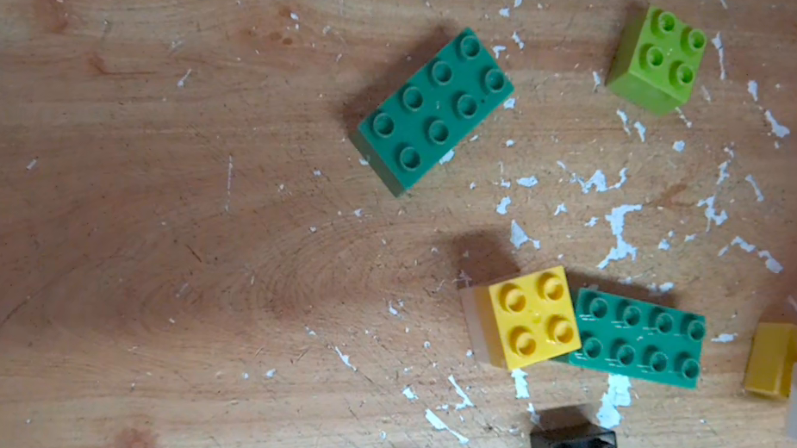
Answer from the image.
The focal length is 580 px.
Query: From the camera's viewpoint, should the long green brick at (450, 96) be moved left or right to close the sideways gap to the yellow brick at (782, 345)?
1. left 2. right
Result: 2. right
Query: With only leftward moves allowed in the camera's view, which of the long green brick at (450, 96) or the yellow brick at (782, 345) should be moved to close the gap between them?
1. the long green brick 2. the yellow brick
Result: 2. the yellow brick
